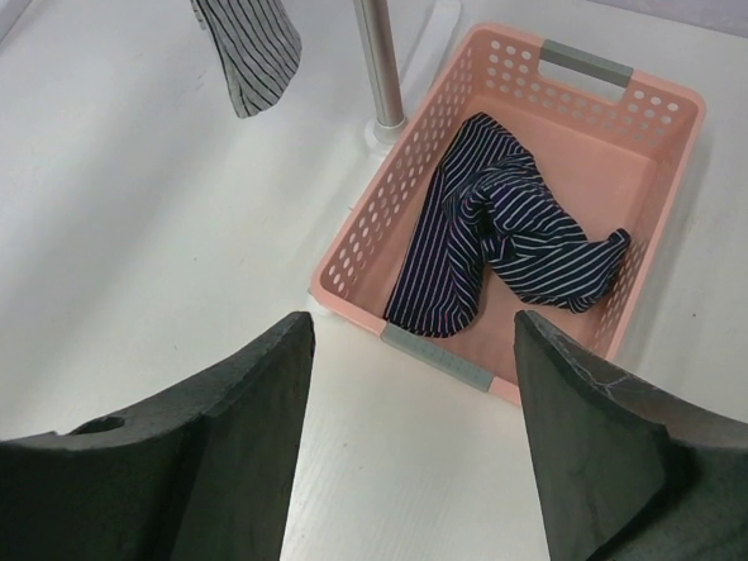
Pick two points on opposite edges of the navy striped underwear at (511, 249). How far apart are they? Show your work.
Actual size ~ 17.5 cm
Edges: (421, 212), (609, 290)
Apparent size = sqrt((609 - 421)**2 + (290 - 212)**2) = 204 px
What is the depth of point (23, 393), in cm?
44.4
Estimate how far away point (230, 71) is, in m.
0.268
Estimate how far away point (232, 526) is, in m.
0.085
